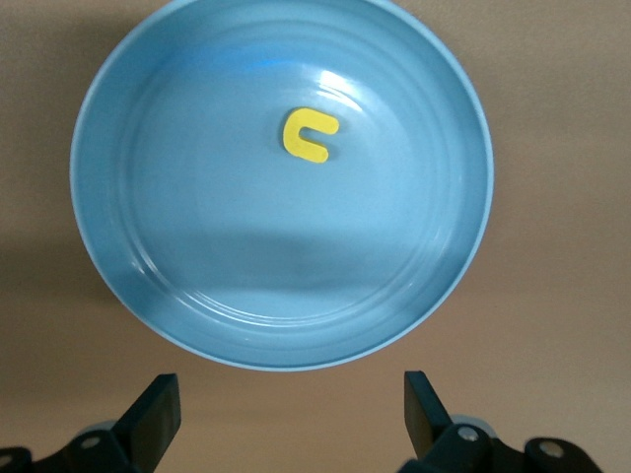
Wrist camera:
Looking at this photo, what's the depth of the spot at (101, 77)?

Somewhere near 146 mm.

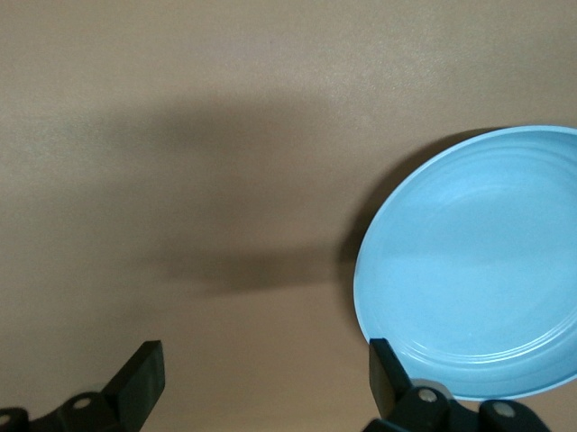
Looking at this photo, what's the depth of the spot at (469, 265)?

Somewhere near 242 mm.

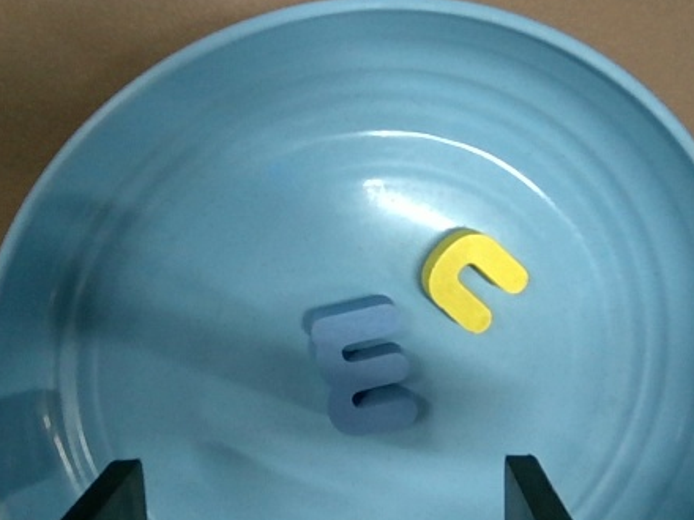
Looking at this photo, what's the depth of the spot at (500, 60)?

Somewhere near 144 mm.

